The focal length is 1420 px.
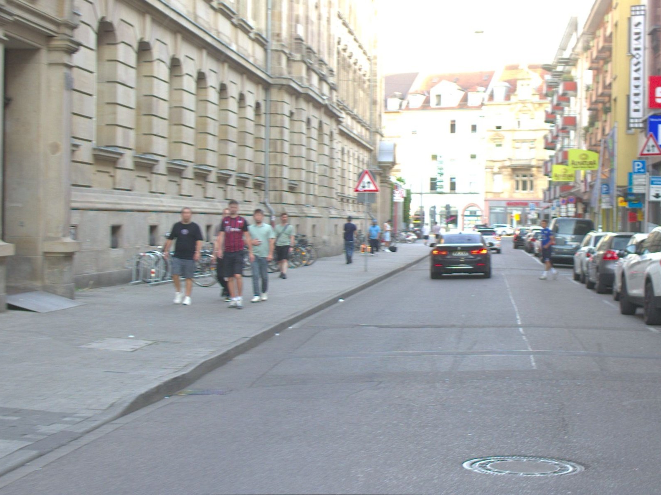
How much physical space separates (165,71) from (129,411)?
75.2 ft

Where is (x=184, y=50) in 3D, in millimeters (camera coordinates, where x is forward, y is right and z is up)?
(35921, -3703, 4986)

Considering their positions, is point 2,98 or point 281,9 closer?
point 2,98

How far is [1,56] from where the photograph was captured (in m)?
19.6

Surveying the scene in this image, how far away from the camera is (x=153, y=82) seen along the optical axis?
3397 cm

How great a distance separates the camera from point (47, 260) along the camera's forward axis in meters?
22.8

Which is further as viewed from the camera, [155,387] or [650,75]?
[650,75]

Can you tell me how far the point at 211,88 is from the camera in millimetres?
40604

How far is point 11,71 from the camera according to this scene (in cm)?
1997

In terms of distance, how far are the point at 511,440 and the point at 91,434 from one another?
10.3ft

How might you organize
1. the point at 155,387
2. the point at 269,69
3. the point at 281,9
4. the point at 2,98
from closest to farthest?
the point at 155,387 → the point at 2,98 → the point at 269,69 → the point at 281,9

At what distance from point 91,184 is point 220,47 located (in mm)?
13013

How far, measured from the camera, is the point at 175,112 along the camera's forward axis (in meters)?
35.0

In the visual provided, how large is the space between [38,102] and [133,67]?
851 centimetres

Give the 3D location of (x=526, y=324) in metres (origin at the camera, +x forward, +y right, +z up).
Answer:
(22.33, 3.09, -1.20)

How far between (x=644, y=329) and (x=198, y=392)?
948 cm

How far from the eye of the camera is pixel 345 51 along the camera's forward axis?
6963 centimetres

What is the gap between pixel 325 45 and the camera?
59058 millimetres

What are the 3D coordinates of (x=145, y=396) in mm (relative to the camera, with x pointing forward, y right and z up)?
(12600, -1650, -1318)

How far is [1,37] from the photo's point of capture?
770 inches

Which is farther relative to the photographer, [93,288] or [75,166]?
[93,288]

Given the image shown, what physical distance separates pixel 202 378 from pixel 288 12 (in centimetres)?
3804

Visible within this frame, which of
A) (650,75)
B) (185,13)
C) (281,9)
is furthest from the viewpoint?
(650,75)
